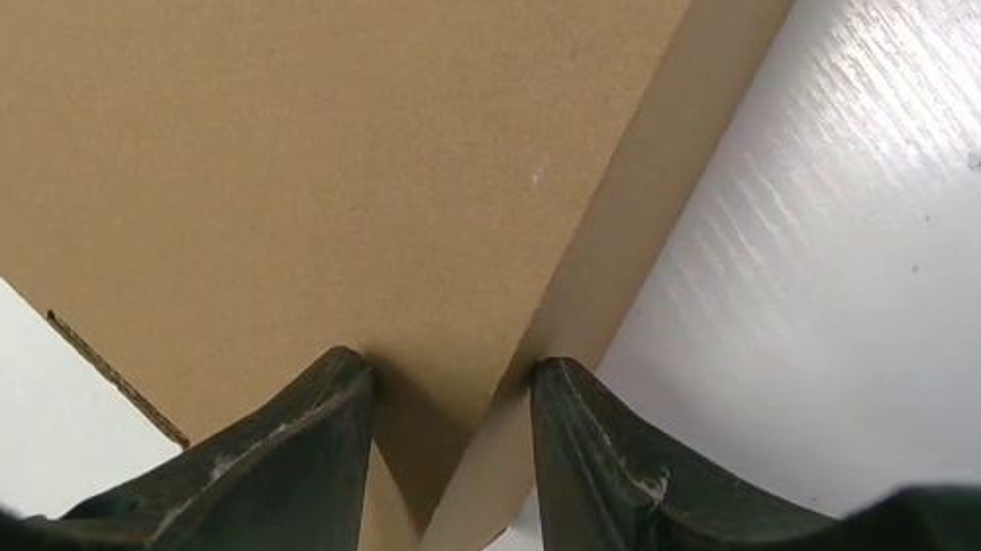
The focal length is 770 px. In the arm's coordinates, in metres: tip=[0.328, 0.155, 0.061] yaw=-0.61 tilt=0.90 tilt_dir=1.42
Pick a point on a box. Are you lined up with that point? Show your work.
Box: pixel (354, 61)
Spot straight below the gripper: (453, 366)
Offset right in the image ~ -0.018 m
Offset up in the image ~ 0.059 m
Image right, in the arm's axes = (cos(yaw), sin(yaw)) = (cos(-0.61), sin(-0.61)) = (0.820, -0.573)
Image up, in the arm's axes = (-sin(yaw), cos(yaw)) = (0.573, 0.820)
Move = offset right * image right + offset up * image up = -0.018 * (0.820, -0.573) + 0.059 * (0.573, 0.820) = (0.019, 0.059) m
New position = tip + move = (0.328, 0.155) + (0.019, 0.059) = (0.347, 0.214) m
Distance to move = sqrt(0.019**2 + 0.059**2) = 0.062 m
Lined up (within 0.02 m)? 0.062 >= 0.02, so no
